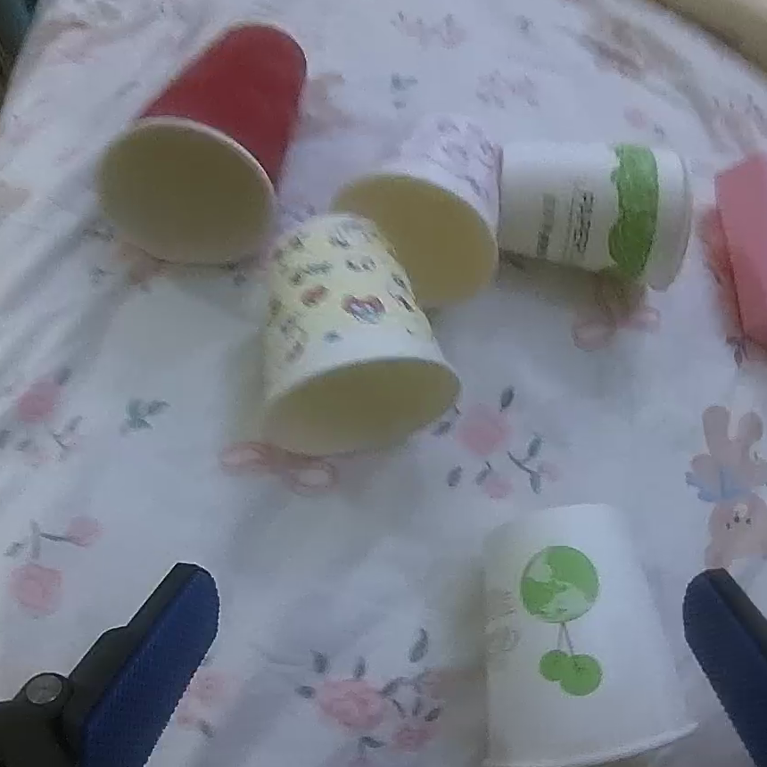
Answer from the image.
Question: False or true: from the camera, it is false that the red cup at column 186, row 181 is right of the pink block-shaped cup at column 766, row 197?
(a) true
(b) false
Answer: (a) true

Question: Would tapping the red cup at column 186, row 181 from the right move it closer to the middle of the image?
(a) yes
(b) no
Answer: (b) no

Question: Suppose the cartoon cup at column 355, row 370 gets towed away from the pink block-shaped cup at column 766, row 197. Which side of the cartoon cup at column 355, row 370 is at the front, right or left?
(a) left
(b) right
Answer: (a) left

